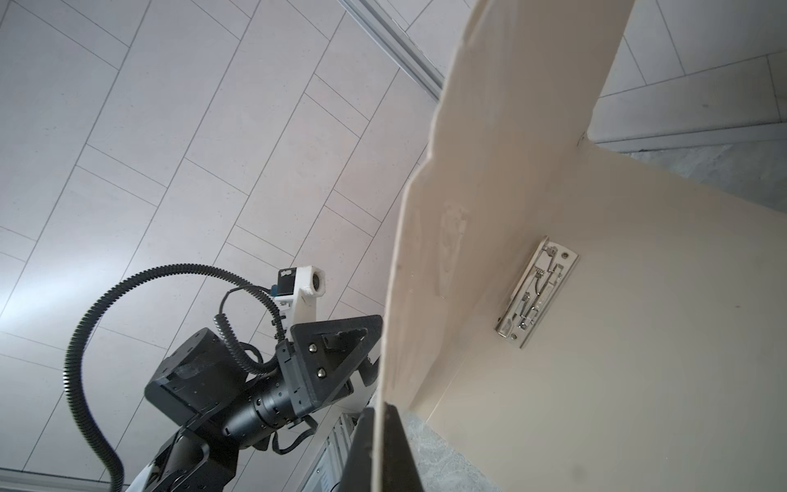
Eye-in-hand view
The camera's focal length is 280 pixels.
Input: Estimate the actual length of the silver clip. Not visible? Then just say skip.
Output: 3.8 inches
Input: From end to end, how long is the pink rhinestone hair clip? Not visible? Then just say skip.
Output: skip
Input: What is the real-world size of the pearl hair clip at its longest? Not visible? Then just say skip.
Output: skip
